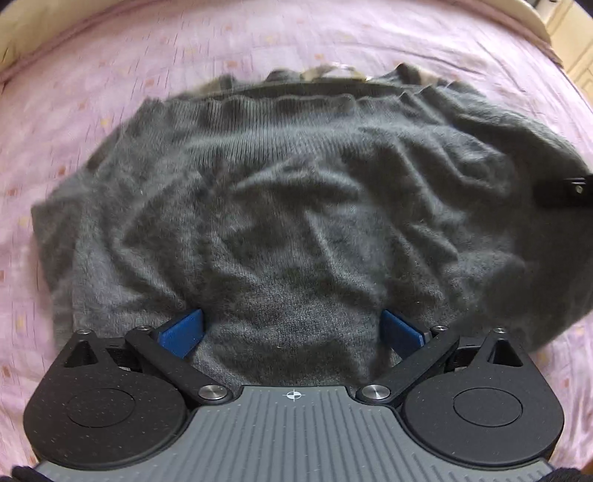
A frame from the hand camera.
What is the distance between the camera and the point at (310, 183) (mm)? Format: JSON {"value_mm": 147}
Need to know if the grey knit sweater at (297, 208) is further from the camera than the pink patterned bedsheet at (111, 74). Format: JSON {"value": false}
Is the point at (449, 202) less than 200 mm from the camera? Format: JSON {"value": true}
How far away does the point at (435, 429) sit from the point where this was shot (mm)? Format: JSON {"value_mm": 42}
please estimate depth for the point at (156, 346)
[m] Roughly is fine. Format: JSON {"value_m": 0.08}
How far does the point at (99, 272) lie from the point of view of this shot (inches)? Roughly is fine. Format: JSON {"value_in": 5}
